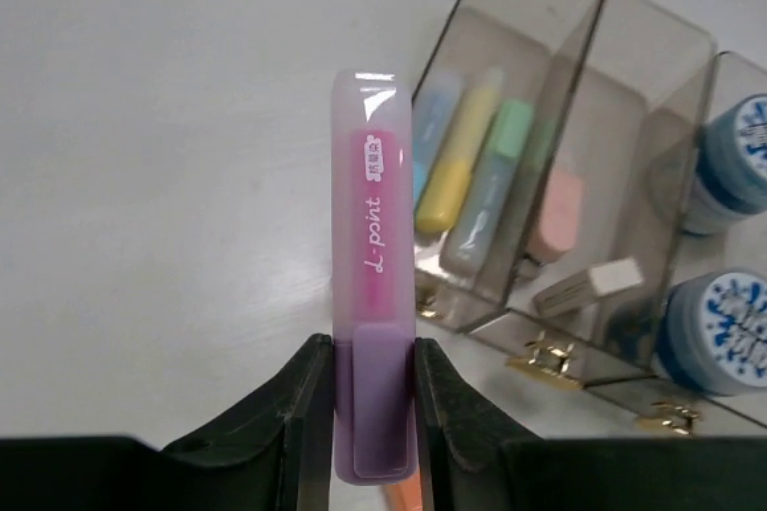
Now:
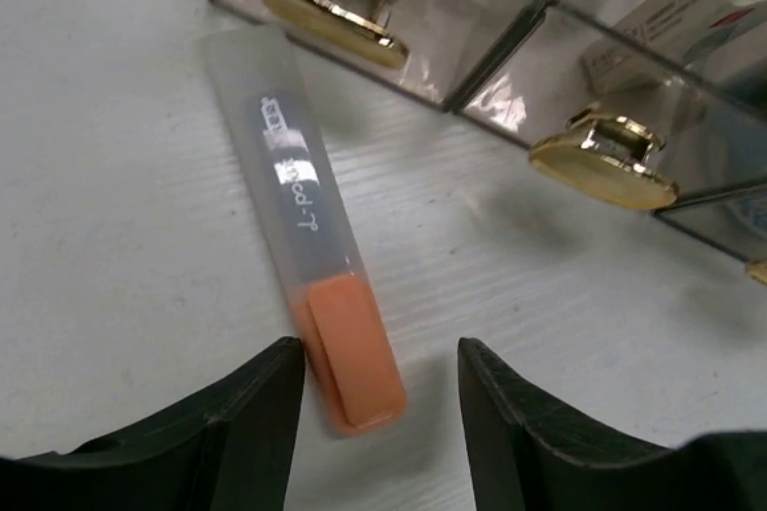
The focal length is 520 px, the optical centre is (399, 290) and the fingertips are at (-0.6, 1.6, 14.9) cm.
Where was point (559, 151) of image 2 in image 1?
[519, 364]
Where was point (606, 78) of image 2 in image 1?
[550, 309]
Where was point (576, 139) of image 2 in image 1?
[528, 358]
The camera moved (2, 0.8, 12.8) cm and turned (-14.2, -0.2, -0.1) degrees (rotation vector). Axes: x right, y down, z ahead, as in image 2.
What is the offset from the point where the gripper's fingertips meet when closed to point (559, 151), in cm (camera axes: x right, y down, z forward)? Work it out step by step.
In image 1: (519, 364)
Lens distortion: small
Corrected for the turn = (519, 364) rotated by (14.2, 0.2, 0.1) degrees = (520, 235)
Shift in y = 235 - 151 = 84 px
Pixels from centre = 235 - 290 = -55 px
Depth = (focal length × move down - pixels from centre × move ahead) / shift = (520 × 0.8 - (-55) × 12.8) / 84 = (416 - (-704)) / 84 = 1120 / 84 = 13.3 cm
Right of the camera = (x - centre x) × depth / focal length = (559 - 399) × 13.3 / 520 = 4.1 cm
Down from the camera = (y - centre y) × depth / focal length = (151 - 290) × 13.3 / 520 = -3.6 cm
From the fingertips = (right, down, depth) - fingertips = (4.1, -3.6, 13.3) - (-0.6, 1.6, 14.9) = (4.7, -5.2, -1.6) cm
Between the fingers? no
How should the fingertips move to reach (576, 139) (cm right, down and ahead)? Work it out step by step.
In image 1: (528, 358)
Lens distortion: small
Corrected for the turn = (528, 358) rotated by (14.2, 0.2, 0.1) degrees = (530, 229)
Shift in y = 229 - 139 = 90 px
Pixels from centre = 229 - 290 = -61 px
Depth = (focal length × move down - pixels from centre × move ahead) / shift = (520 × 0.8 - (-61) × 12.8) / 90 = (416 - (-780.8)) / 90 = 1196.8 / 90 = 13.3 cm
Right of the camera = (x - centre x) × depth / focal length = (576 - 399) × 13.3 / 520 = 4.5 cm
Down from the camera = (y - centre y) × depth / focal length = (139 - 290) × 13.3 / 520 = -3.9 cm
From the fingertips = (right, down, depth) - fingertips = (4.5, -3.9, 13.3) - (-0.6, 1.6, 14.9) = (5.1, -5.5, -1.6) cm
Between the fingers? no
